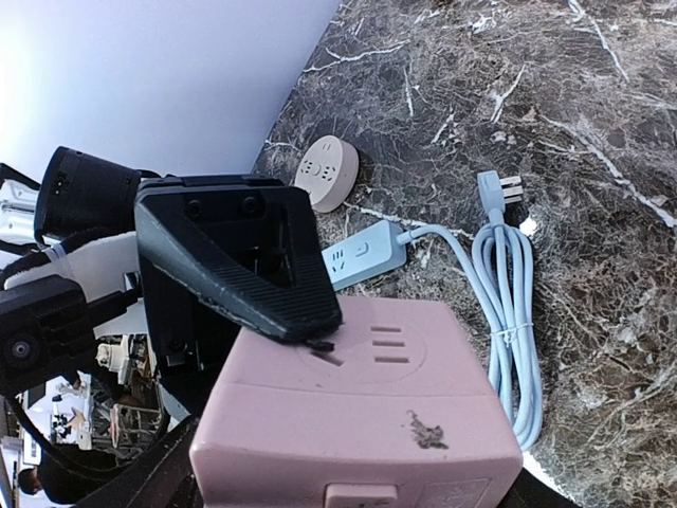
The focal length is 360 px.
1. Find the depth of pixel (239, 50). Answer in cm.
Close to 62.8 cm.
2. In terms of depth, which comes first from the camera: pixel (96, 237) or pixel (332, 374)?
Pixel (332, 374) is closer.
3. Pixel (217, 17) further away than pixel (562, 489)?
yep
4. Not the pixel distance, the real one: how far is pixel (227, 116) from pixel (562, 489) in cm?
Somewhere around 76.9 cm.
